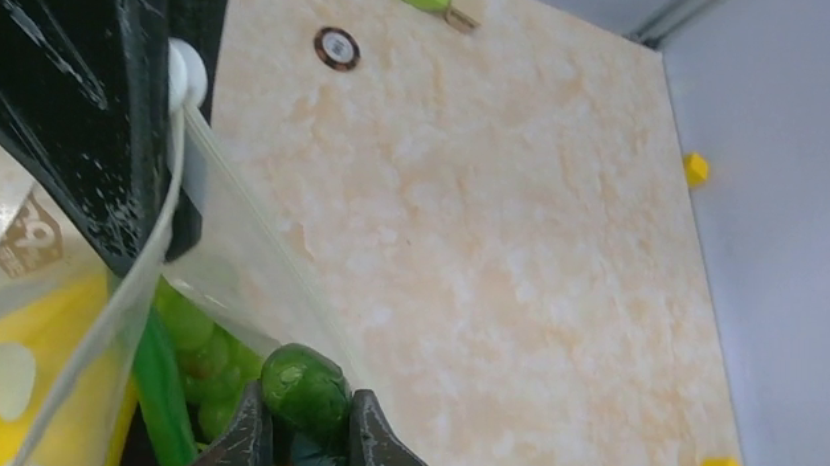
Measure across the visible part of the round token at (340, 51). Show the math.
True size ≈ 3.8 cm
Endpoints: (319, 31), (354, 65)
Size in pixels = √((354 − 319)² + (65 − 31)²) = 49 px
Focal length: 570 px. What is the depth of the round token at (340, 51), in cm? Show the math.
Distance from the camera = focal length × true size / size in pixels = 570 × 3.8 / 49 = 44.2 cm
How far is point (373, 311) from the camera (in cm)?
41.0
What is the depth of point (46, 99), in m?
0.115
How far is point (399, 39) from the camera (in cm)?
49.1
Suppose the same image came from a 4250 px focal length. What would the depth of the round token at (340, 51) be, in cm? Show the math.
Distance from the camera = focal length × true size / size in pixels = 4250 × 3.8 / 49 = 329.6 cm
